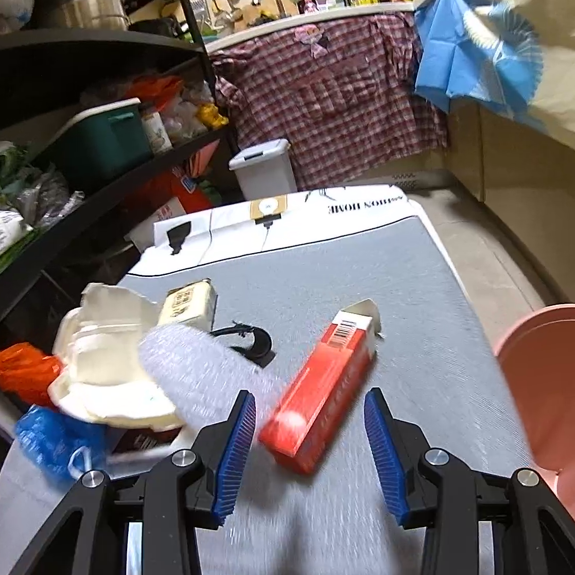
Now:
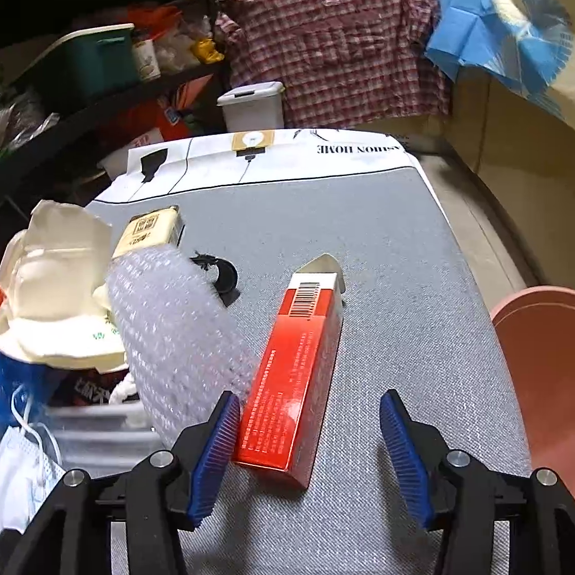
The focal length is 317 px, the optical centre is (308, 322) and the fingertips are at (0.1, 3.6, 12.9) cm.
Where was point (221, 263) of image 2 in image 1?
[256, 331]
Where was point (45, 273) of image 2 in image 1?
[99, 345]
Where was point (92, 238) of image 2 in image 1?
[139, 314]
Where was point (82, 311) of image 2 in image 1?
[135, 377]
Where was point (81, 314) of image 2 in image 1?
[134, 379]
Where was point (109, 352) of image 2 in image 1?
[163, 413]
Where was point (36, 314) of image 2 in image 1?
[93, 380]
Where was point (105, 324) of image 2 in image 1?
[157, 388]
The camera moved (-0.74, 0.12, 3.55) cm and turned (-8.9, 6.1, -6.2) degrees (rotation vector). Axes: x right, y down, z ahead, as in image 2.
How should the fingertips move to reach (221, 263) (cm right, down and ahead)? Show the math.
In image 1: (256, 331)
Lens distortion: small
Corrected for the turn = (256, 331) rotated by (8.9, -6.1, 6.2) degrees = (222, 273)
Shift in y = 273 - 263 = 10 px
Pixels from centre = 273 - 322 = -49 px
Depth = (focal length * move down - pixels from centre * move ahead) / shift = (317 * 0.12 - (-49) * 3.55) / 10 = (38.04 - (-173.95)) / 10 = 211.99 / 10 = 21.2 cm
Right of the camera ≈ -6.1 cm
Down from the camera ≈ -4.1 cm
Offset = (right, down, depth) - fingertips = (-6.1, -4.1, 21.2) - (0.1, 3.6, 12.9) = (-6.2, -7.7, 8.3) cm
Would closing now pinch that exact spot? no
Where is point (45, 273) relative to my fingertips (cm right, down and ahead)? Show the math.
In image 1: (99, 345)
Lens distortion: too large to triangulate
Depth by eye ≈ 15.7 cm
Right of the camera ≈ -17.8 cm
Down from the camera ≈ -3.3 cm
Offset = (right, down, depth) - fingertips = (-17.8, -3.3, 15.7) - (0.1, 3.6, 12.9) = (-17.9, -6.9, 2.8) cm
Would closing now pinch that exact spot? no
